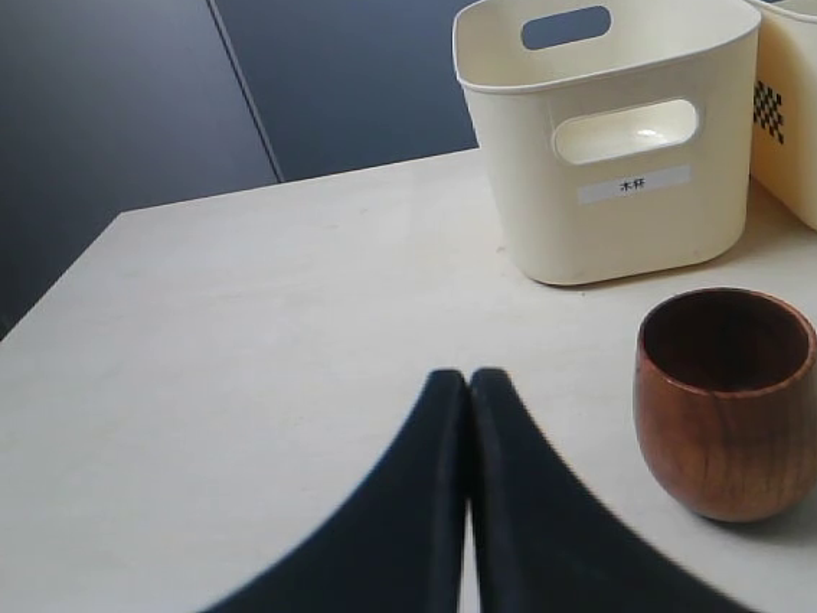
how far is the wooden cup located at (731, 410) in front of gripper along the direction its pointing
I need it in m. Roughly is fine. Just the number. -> 0.13
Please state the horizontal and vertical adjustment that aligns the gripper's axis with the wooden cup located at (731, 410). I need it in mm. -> 101 to the right, then 84 down
